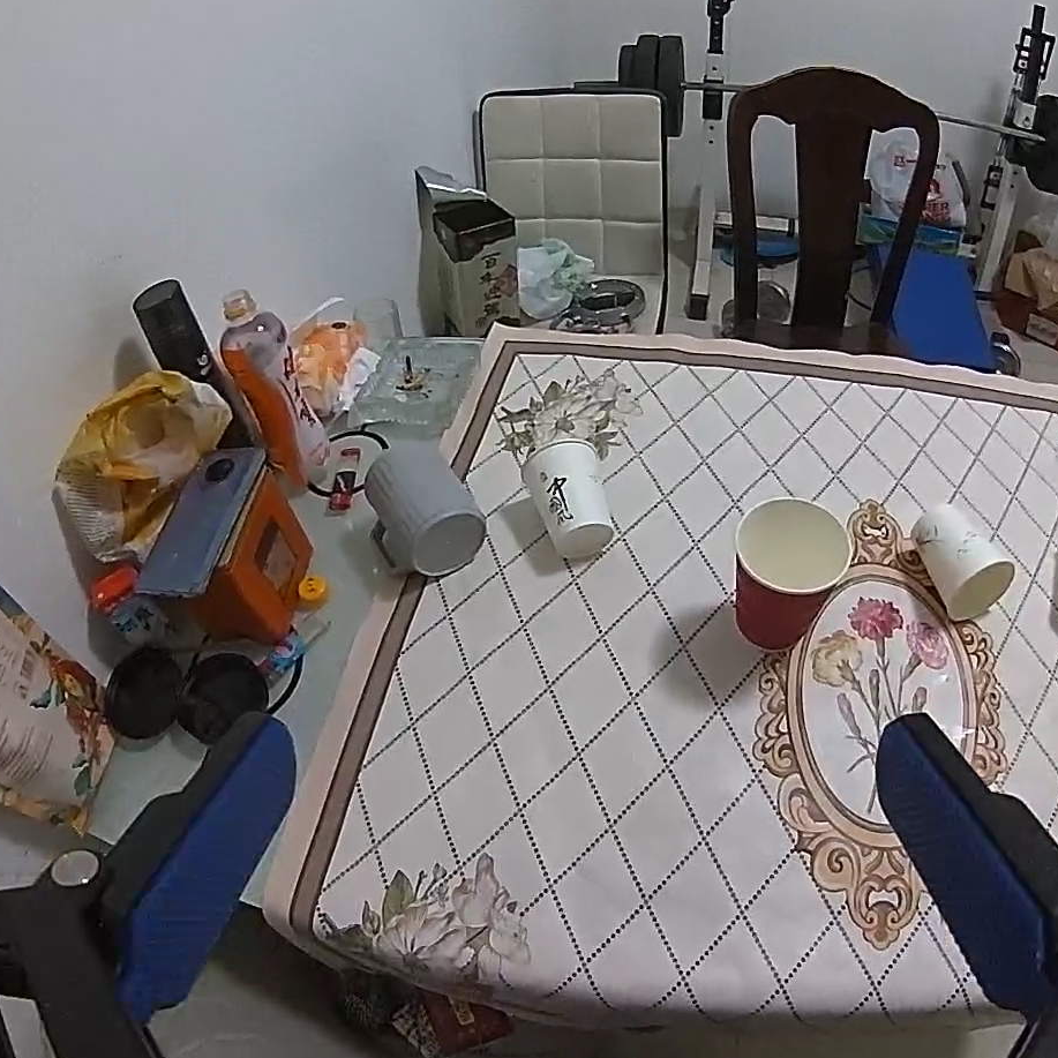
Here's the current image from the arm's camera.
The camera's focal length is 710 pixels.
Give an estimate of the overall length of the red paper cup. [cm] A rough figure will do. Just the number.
11

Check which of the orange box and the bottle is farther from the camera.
bottle

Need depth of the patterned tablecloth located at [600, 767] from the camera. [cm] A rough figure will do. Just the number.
50

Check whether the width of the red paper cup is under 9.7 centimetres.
yep

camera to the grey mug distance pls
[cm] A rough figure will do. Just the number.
57

